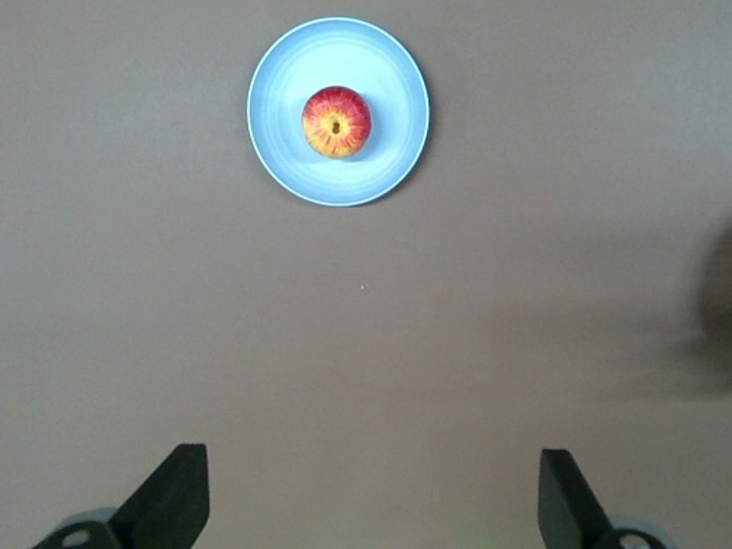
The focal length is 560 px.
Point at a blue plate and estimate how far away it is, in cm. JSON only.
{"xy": [349, 53], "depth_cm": 60.7}
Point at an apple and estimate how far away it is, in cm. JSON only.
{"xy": [336, 114], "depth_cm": 56.8}
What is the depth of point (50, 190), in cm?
66.3
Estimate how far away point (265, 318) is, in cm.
68.0
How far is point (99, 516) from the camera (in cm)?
74.3
